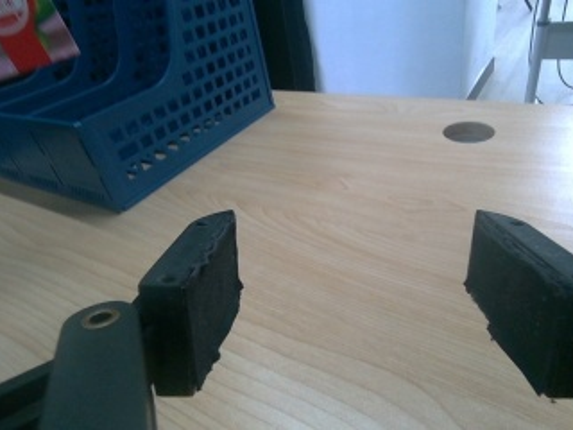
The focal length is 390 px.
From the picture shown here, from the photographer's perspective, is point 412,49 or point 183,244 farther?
point 412,49

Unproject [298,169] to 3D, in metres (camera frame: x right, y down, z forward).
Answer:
(0.012, -0.045, 0.385)

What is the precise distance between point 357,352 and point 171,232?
197 millimetres

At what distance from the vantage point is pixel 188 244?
0.082 meters

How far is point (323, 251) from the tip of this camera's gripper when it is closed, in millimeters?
169

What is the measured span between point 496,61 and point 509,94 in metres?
0.520

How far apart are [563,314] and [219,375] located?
0.621 ft

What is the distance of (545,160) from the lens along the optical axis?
0.315m

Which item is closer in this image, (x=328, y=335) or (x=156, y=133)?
(x=328, y=335)

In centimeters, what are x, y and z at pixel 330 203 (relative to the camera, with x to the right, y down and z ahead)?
(3.8, -1.0, 32.7)

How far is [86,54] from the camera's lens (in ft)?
1.592

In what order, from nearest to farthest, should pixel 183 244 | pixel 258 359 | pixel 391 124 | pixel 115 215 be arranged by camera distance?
1. pixel 183 244
2. pixel 258 359
3. pixel 115 215
4. pixel 391 124

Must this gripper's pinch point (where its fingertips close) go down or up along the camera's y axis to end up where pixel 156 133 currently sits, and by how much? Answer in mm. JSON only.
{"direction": "up", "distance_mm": 87}

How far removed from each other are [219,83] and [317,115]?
0.124m

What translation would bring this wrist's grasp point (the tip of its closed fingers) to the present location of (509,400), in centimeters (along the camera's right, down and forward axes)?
(8.5, 8.0, 6.0)

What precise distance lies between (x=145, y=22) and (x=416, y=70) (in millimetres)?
1495

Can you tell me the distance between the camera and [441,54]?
1.599 meters

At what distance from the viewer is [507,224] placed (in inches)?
3.21

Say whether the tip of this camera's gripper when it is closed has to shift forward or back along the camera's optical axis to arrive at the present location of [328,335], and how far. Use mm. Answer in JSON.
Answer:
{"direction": "forward", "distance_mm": 109}

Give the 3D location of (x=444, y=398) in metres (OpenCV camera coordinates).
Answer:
(0.076, 0.088, 0.179)

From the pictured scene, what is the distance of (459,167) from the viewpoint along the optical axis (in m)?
0.333

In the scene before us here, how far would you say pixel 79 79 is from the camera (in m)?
0.485

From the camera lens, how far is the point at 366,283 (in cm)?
24.6

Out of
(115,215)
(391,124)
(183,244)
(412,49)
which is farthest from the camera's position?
(412,49)

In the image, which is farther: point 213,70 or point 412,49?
point 412,49

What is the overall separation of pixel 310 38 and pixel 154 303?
1.921 m

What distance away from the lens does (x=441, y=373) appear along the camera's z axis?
18.8 cm
